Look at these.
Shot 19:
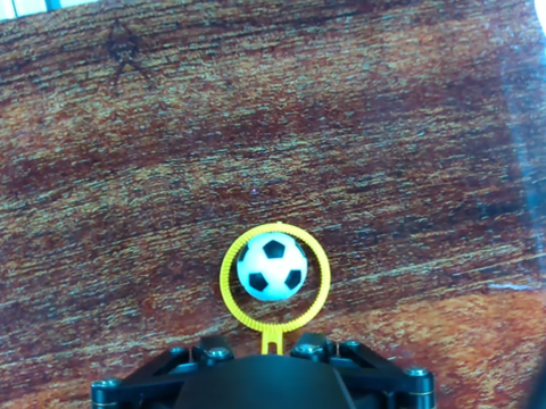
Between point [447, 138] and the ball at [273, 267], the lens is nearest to the ball at [273, 267].
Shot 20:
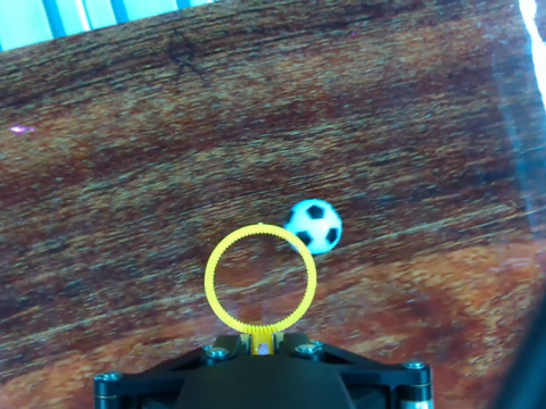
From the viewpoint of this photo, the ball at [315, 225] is 32.0 cm away.
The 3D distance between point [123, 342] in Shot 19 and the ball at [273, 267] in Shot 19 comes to 9.4 cm.
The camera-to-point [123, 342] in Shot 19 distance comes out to 26.8 cm.
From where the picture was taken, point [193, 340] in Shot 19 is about 27.1 cm away.
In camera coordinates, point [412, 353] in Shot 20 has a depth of 33.1 cm.
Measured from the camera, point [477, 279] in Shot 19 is 28.4 cm away.
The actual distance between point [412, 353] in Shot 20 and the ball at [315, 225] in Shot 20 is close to 10.5 cm.
